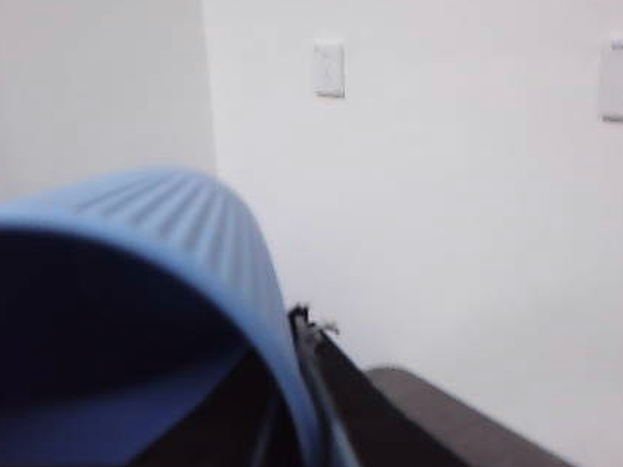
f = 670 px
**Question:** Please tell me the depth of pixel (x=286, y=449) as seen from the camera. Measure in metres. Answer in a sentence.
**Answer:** The camera sees pixel (x=286, y=449) at a depth of 0.104 metres.

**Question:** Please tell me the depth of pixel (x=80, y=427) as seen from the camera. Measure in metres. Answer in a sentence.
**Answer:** The camera sees pixel (x=80, y=427) at a depth of 0.164 metres.

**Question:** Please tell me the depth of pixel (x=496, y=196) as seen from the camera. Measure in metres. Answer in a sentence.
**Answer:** The camera sees pixel (x=496, y=196) at a depth of 0.870 metres.

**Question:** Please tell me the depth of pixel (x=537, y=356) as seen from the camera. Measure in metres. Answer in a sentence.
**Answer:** The camera sees pixel (x=537, y=356) at a depth of 0.894 metres.

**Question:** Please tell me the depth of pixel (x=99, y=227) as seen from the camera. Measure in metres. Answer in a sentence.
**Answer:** The camera sees pixel (x=99, y=227) at a depth of 0.093 metres.

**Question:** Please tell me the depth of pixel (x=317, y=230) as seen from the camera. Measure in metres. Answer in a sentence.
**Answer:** The camera sees pixel (x=317, y=230) at a depth of 1.176 metres.

